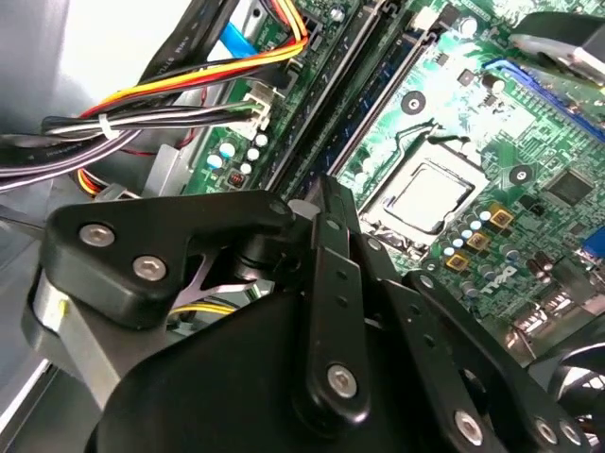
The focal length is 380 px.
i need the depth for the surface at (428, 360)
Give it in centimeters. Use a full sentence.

Relative to the camera, the surface at (428, 360) sits at a depth of 8.0 cm.

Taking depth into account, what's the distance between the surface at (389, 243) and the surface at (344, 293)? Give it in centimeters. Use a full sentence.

The distance from the surface at (389, 243) to the surface at (344, 293) is 14.4 cm.

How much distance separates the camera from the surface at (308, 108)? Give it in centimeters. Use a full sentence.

Seen from the camera, the surface at (308, 108) lies at a depth of 16.9 cm.

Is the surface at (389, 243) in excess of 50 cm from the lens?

nope

